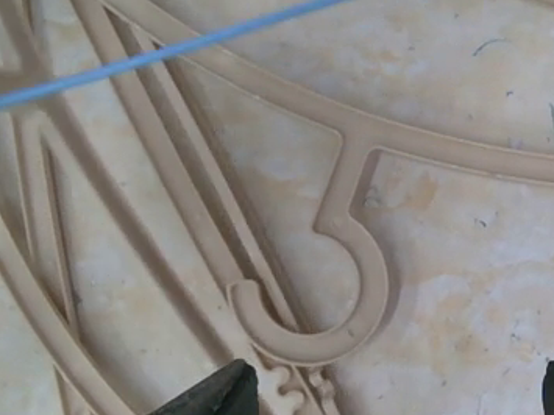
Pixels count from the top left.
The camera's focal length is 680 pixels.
I'd like the distance from the camera to pixel (153, 365).
1) 37.6 centimeters
2) 62.5 centimeters
3) 173.2 centimeters
4) 104.1 centimeters
1
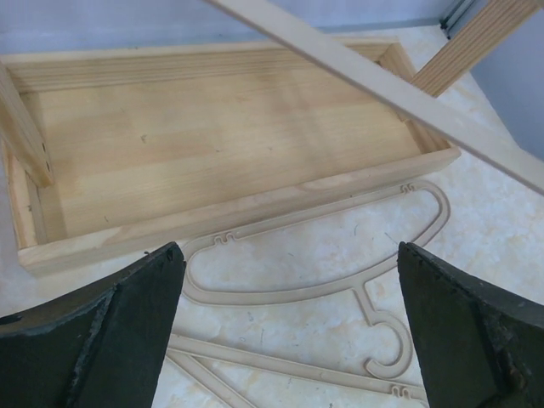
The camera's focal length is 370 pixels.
I'd like the distance from the camera to pixel (141, 65).
1) 46.1 centimeters
2) 21.1 centimeters
1
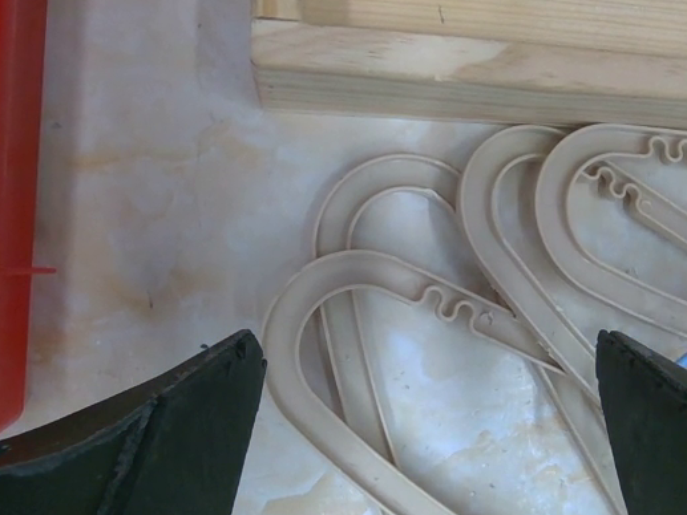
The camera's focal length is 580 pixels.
I'd like the distance from the camera to pixel (557, 39).
1) 13.1 centimeters
2) 24.8 centimeters
2
